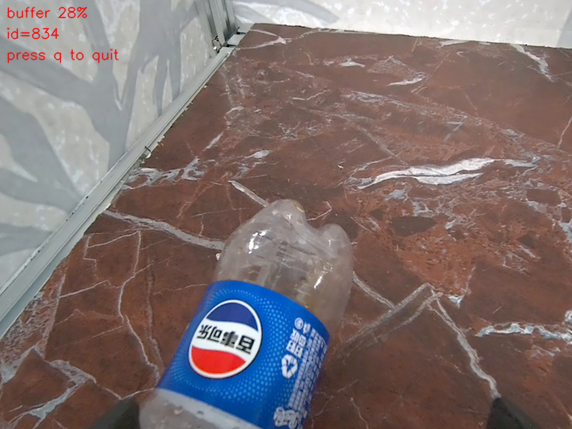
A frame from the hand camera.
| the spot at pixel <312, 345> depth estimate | 5.4 inches |
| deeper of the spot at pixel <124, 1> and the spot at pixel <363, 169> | the spot at pixel <124, 1> |
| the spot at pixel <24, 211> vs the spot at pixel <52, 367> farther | the spot at pixel <24, 211> |
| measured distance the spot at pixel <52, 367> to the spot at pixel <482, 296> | 9.0 inches |
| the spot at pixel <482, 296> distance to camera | 7.2 inches |
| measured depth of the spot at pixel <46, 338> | 8.0 inches |
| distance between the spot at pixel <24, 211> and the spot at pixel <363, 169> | 10.4 inches |
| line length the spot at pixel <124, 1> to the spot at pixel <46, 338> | 11.2 inches |
